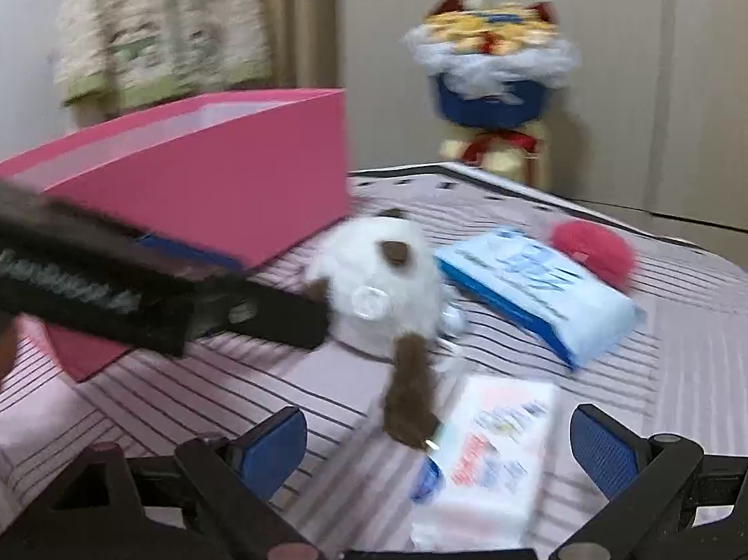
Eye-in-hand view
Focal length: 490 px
If I push the pale blue wipes pack from its left side, will it move toward the centre or away from the centre of the photo?
Answer:
Away from the centre.
If the camera pans steadily, which direction, right or left, keeps the pink box @ (239,172) in view the longest?
Answer:
Left.
Would the pale blue wipes pack have to move rightward in the picture to reach its centre?
Answer:
No.
